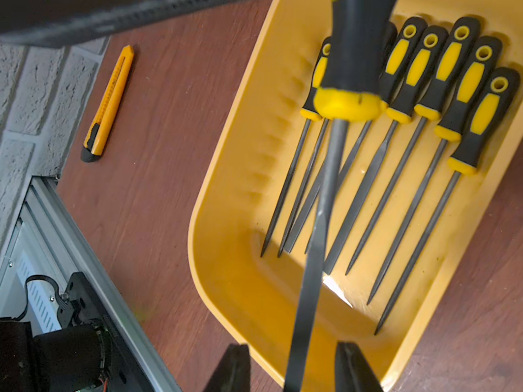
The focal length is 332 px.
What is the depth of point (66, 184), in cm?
49.4
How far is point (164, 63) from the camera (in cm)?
39.6
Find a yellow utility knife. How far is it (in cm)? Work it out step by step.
Location: (108, 102)
Opposite edges: (88, 162), (130, 46)
Apparent size = sqrt((130 - 88)^2 + (162 - 46)^2) = 123 px
Physical size: about 15.2 cm
Depth = focal length * physical size / apparent size = 332 * 15.2 / 123 = 41.0 cm
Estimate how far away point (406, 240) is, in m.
0.222
